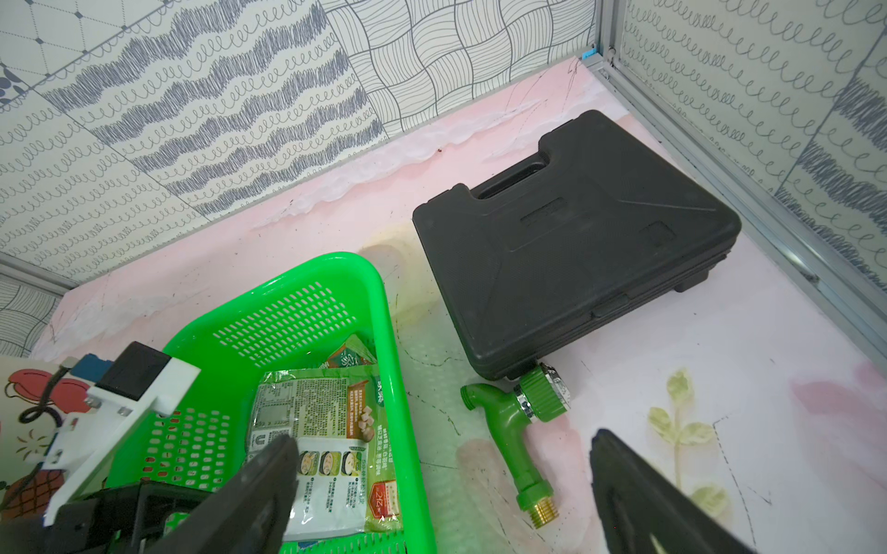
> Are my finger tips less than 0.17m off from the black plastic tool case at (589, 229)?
no
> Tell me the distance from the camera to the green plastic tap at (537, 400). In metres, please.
0.240m
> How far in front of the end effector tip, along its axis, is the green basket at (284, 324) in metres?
0.213m
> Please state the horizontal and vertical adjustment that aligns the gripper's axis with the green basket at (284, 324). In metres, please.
0.170m to the left and 0.111m down
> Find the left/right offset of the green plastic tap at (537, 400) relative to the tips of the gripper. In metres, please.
0.075m to the right
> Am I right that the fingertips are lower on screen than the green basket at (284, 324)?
yes
